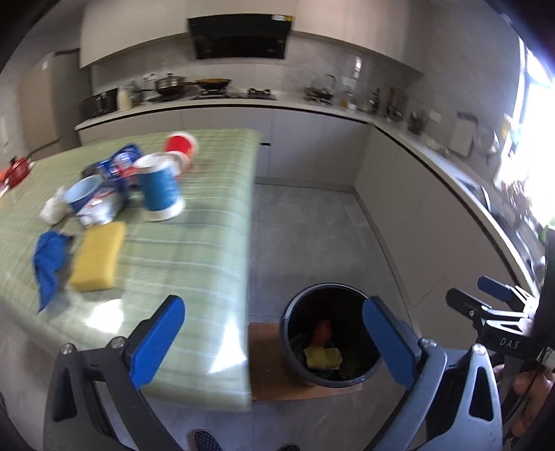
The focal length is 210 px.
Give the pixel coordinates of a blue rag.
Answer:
[50, 258]

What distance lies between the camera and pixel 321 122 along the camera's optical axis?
1520 millimetres

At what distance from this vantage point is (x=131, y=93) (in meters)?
1.290

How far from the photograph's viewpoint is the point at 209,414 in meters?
0.681

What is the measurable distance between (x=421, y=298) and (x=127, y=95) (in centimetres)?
272.2

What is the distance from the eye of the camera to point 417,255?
3.470 feet

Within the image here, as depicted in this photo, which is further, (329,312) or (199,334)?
(329,312)

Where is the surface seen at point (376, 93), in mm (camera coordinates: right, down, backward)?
(1055, -1440, -1570)

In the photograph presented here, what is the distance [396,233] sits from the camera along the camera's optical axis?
1.285m

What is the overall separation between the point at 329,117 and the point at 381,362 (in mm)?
1701

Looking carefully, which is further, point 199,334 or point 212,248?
point 212,248

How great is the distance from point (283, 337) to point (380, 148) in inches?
64.01

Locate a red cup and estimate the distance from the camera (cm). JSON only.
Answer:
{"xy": [180, 145], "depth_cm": 36.3}

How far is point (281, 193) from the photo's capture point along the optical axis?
189.8 cm

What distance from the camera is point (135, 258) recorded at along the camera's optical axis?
0.750 feet

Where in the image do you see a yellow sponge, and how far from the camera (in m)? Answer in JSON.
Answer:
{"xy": [98, 257], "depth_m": 0.194}

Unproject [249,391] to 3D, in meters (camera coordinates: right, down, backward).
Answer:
(-0.018, 0.135, -0.150)

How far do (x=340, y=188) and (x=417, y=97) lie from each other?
4.383ft

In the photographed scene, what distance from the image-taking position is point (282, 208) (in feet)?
5.716

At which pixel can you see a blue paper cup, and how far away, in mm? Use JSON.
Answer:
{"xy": [160, 187], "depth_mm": 254}

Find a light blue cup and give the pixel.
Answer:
(84, 193)

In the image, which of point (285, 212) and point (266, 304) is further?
point (285, 212)
